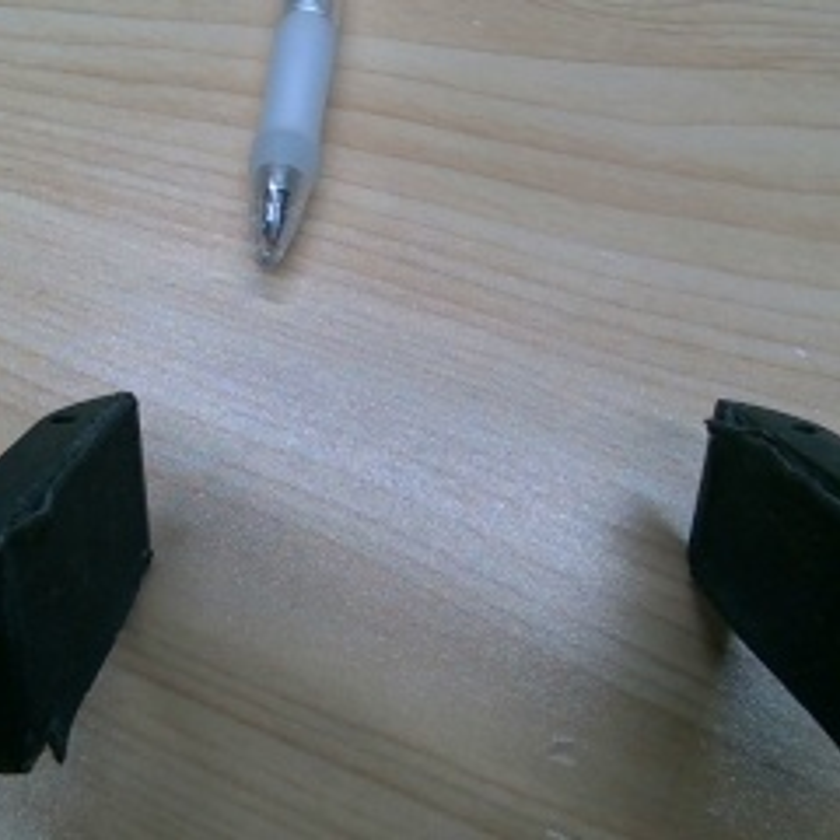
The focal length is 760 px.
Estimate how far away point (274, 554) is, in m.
0.105
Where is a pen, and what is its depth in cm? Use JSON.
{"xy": [299, 85], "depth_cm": 13.4}
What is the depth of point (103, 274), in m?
0.126
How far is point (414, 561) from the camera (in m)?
0.104
